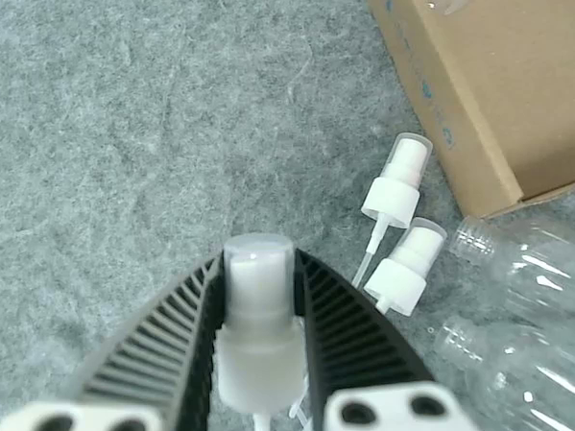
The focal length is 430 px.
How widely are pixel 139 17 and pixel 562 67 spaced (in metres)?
0.222

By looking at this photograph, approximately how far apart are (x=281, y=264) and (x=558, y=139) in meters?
0.159

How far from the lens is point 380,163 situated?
0.692ft

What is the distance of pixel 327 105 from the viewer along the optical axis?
0.722 feet

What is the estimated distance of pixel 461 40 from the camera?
21.9 cm

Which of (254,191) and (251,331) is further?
(254,191)

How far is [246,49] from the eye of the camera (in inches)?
9.14

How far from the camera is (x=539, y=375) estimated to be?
0.604ft

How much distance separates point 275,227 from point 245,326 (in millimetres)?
93

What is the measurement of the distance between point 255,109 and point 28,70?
13.6cm

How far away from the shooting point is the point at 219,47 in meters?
0.234

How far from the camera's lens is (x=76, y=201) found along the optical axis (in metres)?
0.227

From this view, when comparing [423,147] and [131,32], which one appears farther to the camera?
[131,32]

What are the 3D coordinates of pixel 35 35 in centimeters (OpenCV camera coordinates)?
(-14.6, -10.4, 25.2)

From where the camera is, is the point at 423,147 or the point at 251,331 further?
the point at 423,147

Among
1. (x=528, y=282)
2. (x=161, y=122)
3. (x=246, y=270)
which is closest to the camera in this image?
(x=246, y=270)

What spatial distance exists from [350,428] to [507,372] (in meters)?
0.146

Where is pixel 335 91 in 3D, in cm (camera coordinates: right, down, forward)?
(2.4, -6.3, 22.1)

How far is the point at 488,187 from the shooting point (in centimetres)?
17.2

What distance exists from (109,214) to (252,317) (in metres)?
0.134

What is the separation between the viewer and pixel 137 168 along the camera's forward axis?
8.90 inches

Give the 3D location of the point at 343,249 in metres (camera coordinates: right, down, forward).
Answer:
(0.027, 0.016, 0.206)

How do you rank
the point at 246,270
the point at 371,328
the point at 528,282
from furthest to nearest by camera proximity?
the point at 528,282
the point at 246,270
the point at 371,328
